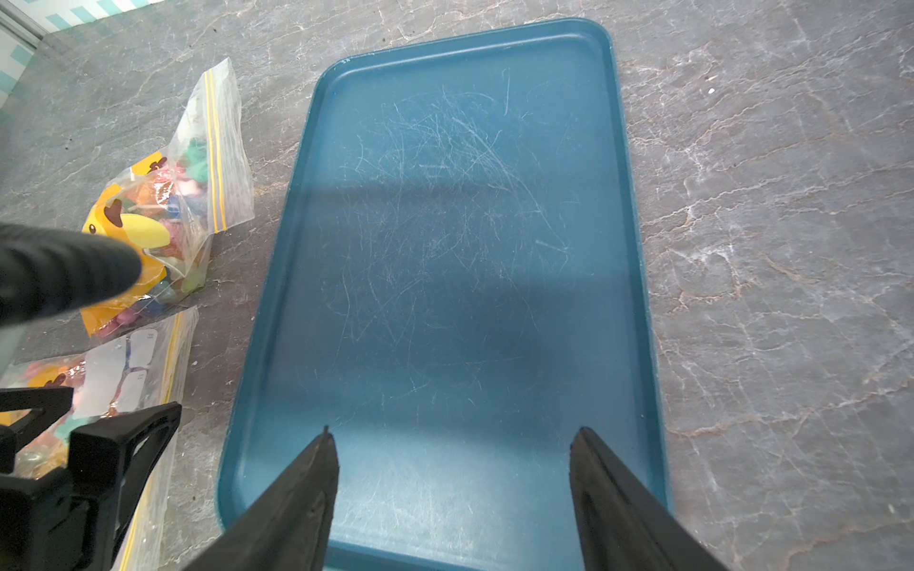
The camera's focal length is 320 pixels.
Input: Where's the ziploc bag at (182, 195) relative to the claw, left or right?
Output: It's left for the ziploc bag at (182, 195).
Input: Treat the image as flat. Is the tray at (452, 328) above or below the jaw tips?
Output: In the image, the tray at (452, 328) is above the jaw tips.
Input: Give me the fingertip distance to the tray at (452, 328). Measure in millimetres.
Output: Approximately 127 millimetres.
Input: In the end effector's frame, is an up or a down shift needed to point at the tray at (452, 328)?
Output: Move down.
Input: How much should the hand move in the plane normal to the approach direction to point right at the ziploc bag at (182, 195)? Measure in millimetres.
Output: Go 207 millimetres left and 30 millimetres up.
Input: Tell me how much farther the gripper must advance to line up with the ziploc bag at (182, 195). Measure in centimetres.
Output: 18.0 centimetres along the approach axis.
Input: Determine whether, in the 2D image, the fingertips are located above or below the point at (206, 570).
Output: The fingertips appear above the point at (206, 570) in the 2D image.
